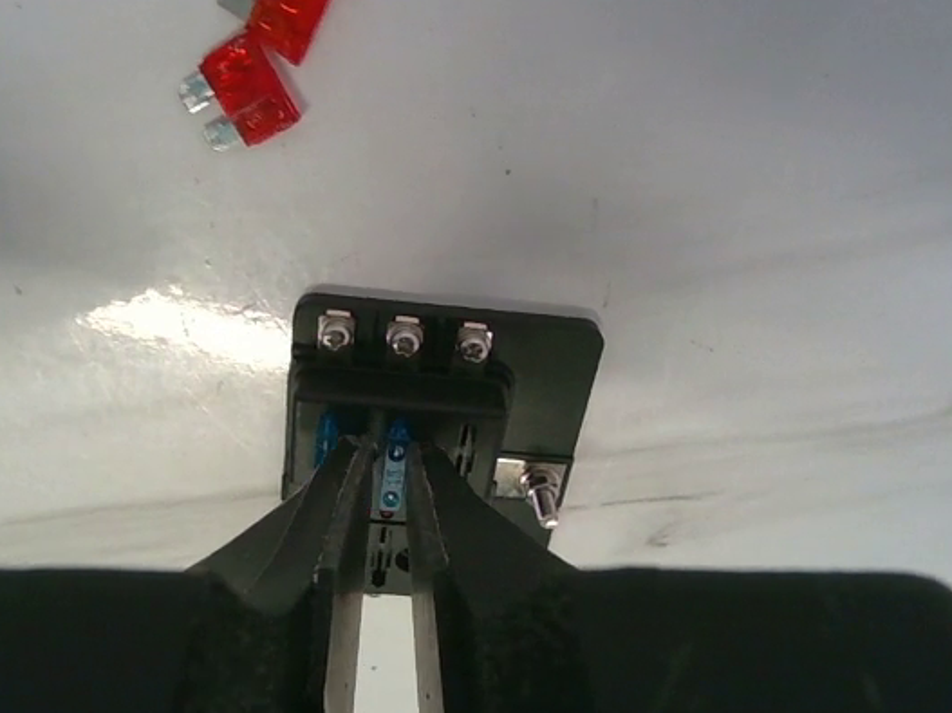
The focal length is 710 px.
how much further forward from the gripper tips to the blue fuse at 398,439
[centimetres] 0.6 centimetres.
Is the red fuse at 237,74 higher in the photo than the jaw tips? Yes.
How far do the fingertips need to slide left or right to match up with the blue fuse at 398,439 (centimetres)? For the blue fuse at 398,439: 0.5 centimetres right.
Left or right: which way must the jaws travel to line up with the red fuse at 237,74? It's left for the red fuse at 237,74.
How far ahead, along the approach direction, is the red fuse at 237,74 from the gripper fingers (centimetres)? That'd be 4.9 centimetres.
